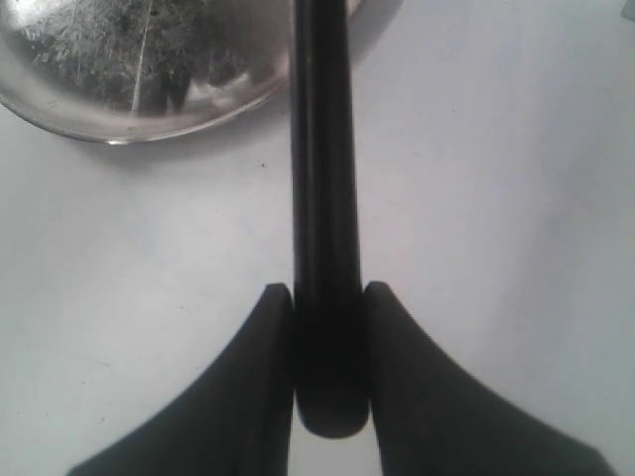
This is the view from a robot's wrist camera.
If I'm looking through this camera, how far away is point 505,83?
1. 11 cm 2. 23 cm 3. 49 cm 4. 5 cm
2. 23 cm
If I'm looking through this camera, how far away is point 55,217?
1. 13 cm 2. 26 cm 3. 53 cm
2. 26 cm
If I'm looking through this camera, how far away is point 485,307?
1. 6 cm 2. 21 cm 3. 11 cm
2. 21 cm
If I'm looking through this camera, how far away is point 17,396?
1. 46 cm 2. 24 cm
2. 24 cm
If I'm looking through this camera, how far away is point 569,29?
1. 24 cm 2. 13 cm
1. 24 cm
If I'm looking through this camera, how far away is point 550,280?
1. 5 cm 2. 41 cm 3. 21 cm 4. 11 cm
3. 21 cm
